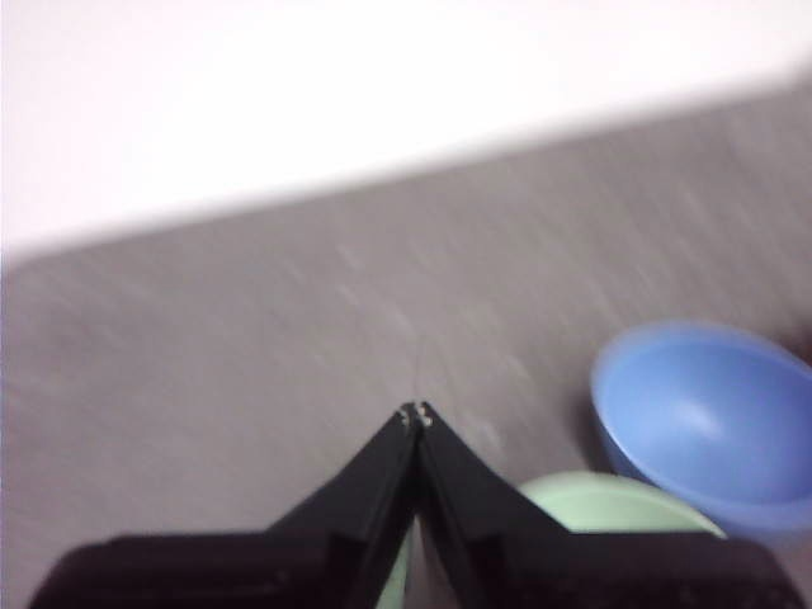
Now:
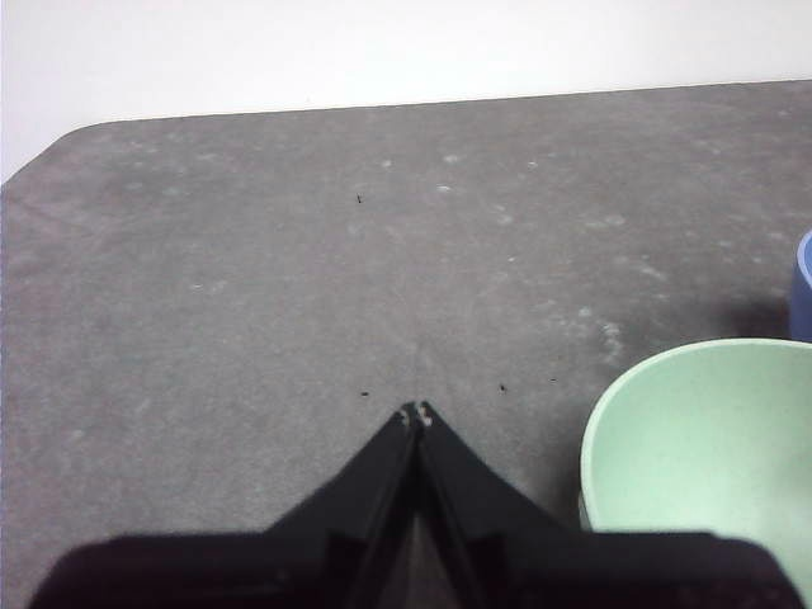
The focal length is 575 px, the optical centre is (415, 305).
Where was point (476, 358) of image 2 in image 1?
hidden
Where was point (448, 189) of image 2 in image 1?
[355, 300]
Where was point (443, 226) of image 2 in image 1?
[355, 343]
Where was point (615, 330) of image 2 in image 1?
[493, 432]
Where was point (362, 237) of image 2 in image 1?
[289, 366]
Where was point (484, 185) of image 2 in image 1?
[384, 291]
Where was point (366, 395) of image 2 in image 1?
hidden
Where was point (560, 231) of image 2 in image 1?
[448, 334]
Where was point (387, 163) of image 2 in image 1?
[300, 275]
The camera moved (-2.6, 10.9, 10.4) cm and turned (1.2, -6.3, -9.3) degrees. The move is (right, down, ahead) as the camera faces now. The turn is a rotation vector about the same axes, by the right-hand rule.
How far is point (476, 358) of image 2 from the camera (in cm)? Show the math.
Match in image 1: hidden, so can't triangulate
Estimated depth ≈ 33.0 cm
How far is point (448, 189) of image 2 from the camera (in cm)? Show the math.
Match in image 1: (355, 300)
Lens distortion: small
With the camera's turn undone = (355, 300) rotated by (-1.2, 6.3, 9.3) degrees = (419, 308)
Disparity in y = 308 - 189 = 119 px
Pixels from centre = 308 - 305 = 3 px
Depth = (focal length × move down - pixels from centre × move ahead) / disparity = (575 × 10.9 - 3 × 10.4) / 119 = (6267.5 - 31.2) / 119 = 6236.3 / 119 = 52.4 cm
